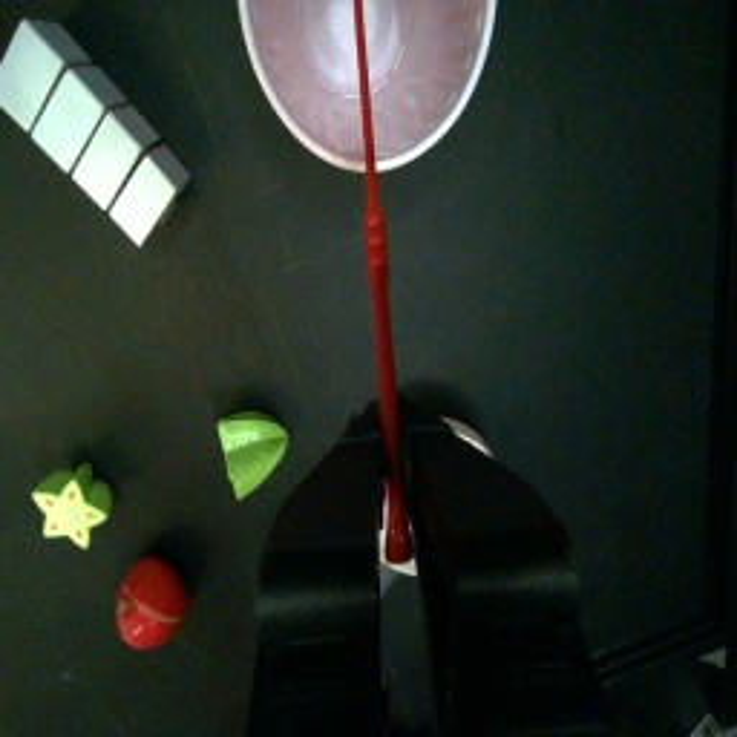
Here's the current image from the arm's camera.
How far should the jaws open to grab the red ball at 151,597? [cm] 5.0 cm.
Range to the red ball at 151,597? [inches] 13.5 in.
